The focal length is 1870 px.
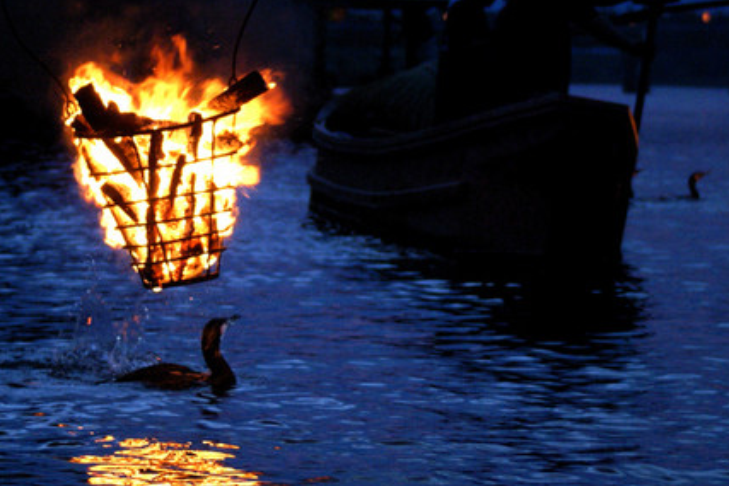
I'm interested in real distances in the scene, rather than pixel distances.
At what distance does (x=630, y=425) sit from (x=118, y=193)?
264 cm

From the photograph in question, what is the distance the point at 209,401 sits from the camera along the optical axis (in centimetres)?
917

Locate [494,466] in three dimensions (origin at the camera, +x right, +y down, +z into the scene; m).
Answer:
(0.53, 0.92, 7.71)

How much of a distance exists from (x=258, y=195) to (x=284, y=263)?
879 cm

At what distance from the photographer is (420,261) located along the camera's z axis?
1685cm

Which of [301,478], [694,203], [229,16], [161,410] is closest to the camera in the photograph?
[301,478]

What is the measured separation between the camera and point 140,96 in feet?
27.3

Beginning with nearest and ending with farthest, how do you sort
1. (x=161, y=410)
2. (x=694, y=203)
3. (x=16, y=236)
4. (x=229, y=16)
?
(x=161, y=410) → (x=16, y=236) → (x=694, y=203) → (x=229, y=16)

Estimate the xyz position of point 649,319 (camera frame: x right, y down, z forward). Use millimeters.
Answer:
(1952, 525, 12833)

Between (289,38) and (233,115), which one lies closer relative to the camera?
(233,115)

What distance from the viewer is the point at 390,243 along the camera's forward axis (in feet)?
61.3

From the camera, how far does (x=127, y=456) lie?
778cm

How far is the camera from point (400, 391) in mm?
9616

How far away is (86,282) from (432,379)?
5.42 m

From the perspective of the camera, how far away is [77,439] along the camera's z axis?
816 centimetres

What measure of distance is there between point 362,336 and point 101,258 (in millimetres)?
5505

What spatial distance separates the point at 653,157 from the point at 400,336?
28635mm

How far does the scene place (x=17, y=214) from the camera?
21241 mm

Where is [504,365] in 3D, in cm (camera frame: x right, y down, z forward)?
(79, 70, 1062)

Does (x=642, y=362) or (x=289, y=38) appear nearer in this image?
(x=642, y=362)

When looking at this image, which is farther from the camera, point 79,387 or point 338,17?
point 338,17

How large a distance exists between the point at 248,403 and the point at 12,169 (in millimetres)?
21712

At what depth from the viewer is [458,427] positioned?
8.61 metres
